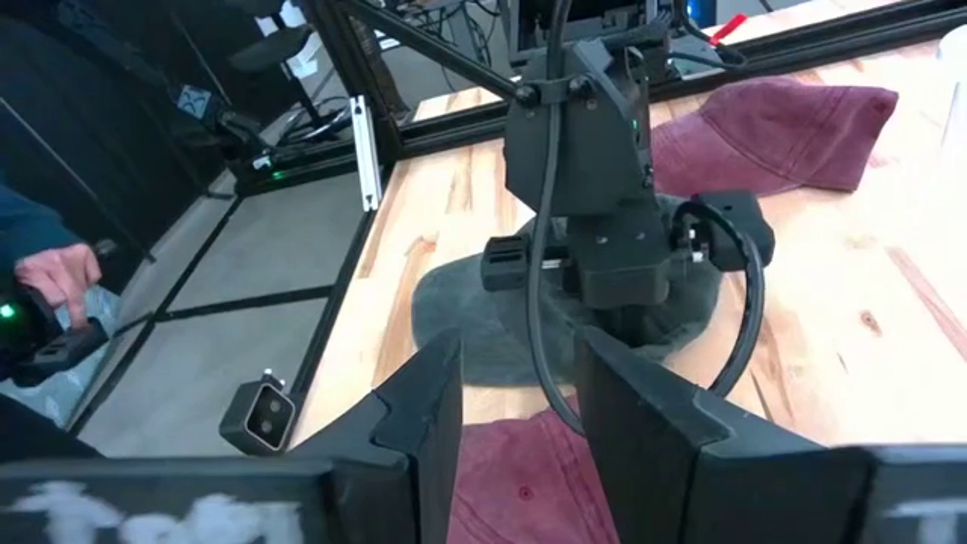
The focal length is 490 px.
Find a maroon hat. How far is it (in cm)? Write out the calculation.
Pixel: (780, 135)
Opposite edges: (774, 77), (776, 192)
Size in the image = sqrt((776 - 774)**2 + (192 - 77)**2) = 115 px
Actual size ~ 10.0 cm
Depth = focal length * actual size / size in the image = 490 * 10.0 / 115 = 42.6 cm
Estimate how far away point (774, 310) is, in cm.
36.4
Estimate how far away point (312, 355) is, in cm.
47.8
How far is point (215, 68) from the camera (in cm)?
284.9
